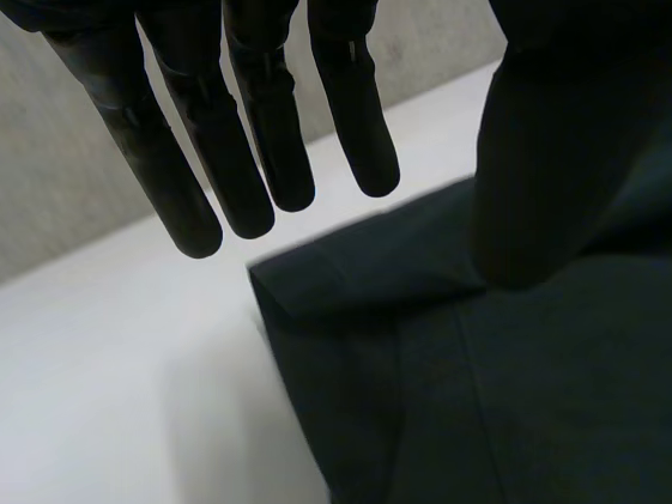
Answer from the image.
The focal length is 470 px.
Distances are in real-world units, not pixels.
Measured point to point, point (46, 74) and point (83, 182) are 12.5 cm apart.
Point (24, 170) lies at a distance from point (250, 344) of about 37.8 cm.
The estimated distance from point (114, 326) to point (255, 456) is 21.8 cm.
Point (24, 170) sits 54.7 cm from the camera.
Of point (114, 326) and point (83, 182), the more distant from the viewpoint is point (83, 182).
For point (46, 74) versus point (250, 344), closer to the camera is point (250, 344).
